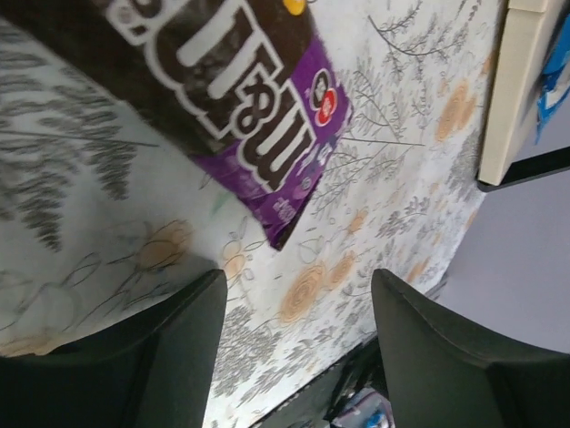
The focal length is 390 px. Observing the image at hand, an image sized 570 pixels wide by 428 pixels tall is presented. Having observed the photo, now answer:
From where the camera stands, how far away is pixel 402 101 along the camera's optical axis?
205 mm

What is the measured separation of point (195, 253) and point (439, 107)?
0.641ft

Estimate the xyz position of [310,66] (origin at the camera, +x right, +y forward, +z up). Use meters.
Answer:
(0.007, 0.102, 0.039)

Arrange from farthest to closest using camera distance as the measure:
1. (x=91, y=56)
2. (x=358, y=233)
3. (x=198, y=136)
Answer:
(x=358, y=233) > (x=198, y=136) > (x=91, y=56)

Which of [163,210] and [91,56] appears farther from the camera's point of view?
[163,210]

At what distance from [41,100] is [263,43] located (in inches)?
1.82

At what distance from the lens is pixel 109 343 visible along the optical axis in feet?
0.241

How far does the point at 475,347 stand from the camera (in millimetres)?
67

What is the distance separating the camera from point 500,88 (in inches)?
12.04

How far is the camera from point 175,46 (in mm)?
73

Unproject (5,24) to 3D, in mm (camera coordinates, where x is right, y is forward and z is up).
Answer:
(-48, 69, 32)

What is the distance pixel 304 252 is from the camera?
20.0 cm

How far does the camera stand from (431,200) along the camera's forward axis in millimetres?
352

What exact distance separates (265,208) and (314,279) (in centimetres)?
11.1

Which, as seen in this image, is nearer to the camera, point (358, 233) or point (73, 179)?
point (73, 179)

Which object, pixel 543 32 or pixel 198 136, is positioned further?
pixel 543 32

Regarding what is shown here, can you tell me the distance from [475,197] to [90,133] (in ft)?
1.775

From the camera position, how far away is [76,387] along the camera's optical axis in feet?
0.166

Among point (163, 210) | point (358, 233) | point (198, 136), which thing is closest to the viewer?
point (198, 136)

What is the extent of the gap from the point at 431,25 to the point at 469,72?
0.095 meters

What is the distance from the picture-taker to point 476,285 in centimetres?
68.4

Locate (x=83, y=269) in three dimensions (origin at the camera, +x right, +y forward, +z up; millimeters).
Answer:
(-52, 104, -14)

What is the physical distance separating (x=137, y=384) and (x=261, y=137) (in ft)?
0.205
